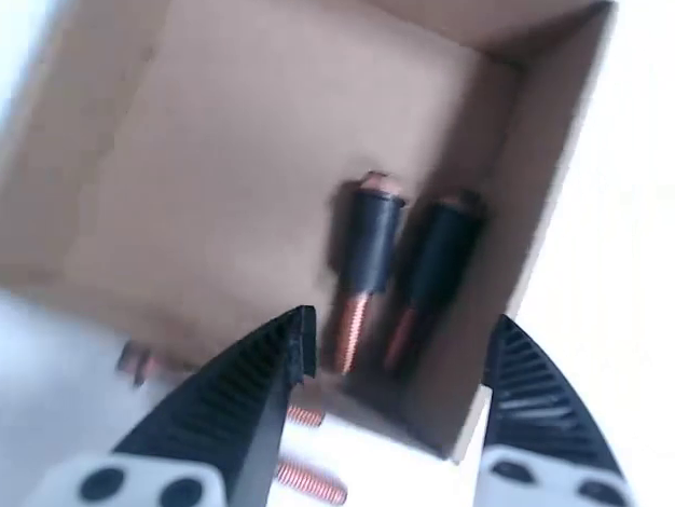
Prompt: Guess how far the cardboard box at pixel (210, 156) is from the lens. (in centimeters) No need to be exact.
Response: 19 centimeters

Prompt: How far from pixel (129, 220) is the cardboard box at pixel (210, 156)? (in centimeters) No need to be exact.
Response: 4 centimeters

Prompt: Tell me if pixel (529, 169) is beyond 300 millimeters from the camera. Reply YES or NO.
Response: NO

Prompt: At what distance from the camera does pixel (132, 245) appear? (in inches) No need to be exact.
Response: 7 inches

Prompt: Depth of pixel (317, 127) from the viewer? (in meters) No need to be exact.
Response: 0.19 meters

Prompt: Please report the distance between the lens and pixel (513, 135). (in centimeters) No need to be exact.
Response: 19 centimeters

